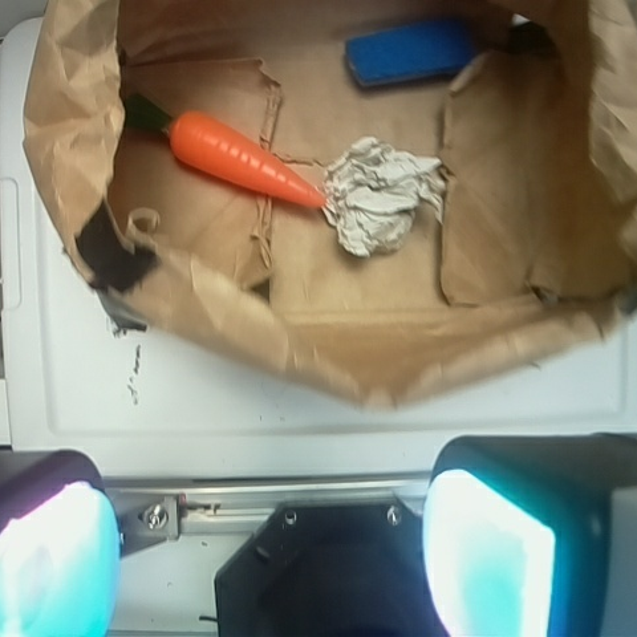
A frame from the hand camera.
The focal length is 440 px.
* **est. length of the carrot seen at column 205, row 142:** 0.098 m
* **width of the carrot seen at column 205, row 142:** 0.024 m
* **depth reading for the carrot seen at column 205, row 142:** 0.242 m
